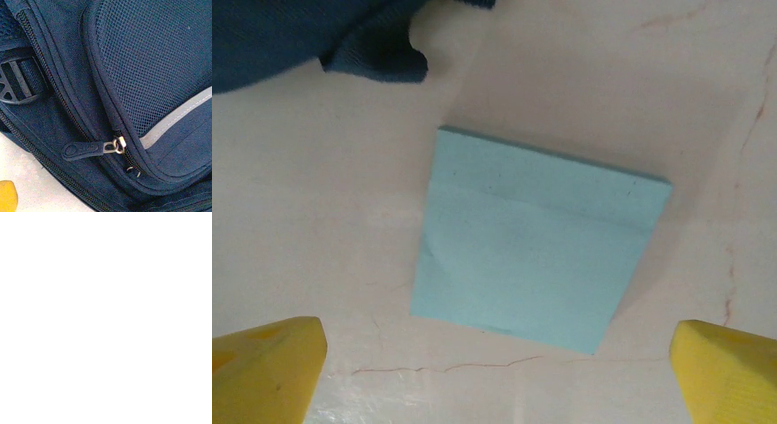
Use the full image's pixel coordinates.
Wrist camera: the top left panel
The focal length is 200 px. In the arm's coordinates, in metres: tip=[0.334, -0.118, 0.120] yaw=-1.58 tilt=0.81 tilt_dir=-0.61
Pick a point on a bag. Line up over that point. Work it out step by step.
Bag: at (169, 71)
Spot straight below the gripper: (74, 178)
Offset right in the picture ≈ 0.058 m
Offset up in the picture ≈ 0.079 m
Picture right, in the arm's axes = (cos(yaw), sin(yaw)) = (cos(-1.58), sin(-1.58)) = (-0.009, -1.000)
Picture up, in the arm's axes = (-sin(yaw), cos(yaw)) = (1.000, -0.009)
Move = offset right × picture right + offset up × picture up = 0.058 × (-0.009, -1.000) + 0.079 × (1.000, -0.009) = (0.078, -0.059) m
Target = tip + move = (0.334, -0.118) + (0.078, -0.059) = (0.412, -0.177) m
Distance to move = √(0.078² + (-0.059)²) = 0.098 m
Lined up already (within 0.02 m)? 0.098 ≥ 0.02, so no
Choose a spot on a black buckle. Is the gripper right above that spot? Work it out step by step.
Black buckle: at (14, 84)
Spot straight below the gripper: (74, 178)
Offset right in the picture ≈ -0.045 m
Offset up in the picture ≈ 0.065 m
Picture right, in the arm's axes = (cos(yaw), sin(yaw)) = (cos(-1.58), sin(-1.58)) = (-0.009, -1.000)
Picture up, in the arm's axes = (-sin(yaw), cos(yaw)) = (1.000, -0.009)
Move = offset right × picture right + offset up × picture up = -0.045 × (-0.009, -1.000) + 0.065 × (1.000, -0.009) = (0.065, 0.044) m
Target = tip + move = (0.334, -0.118) + (0.065, 0.044) = (0.399, -0.074) m
Distance to move = √(0.065² + 0.044²) = 0.078 m
Lined up (within 0.02 m)? 0.078 ≥ 0.02, so no
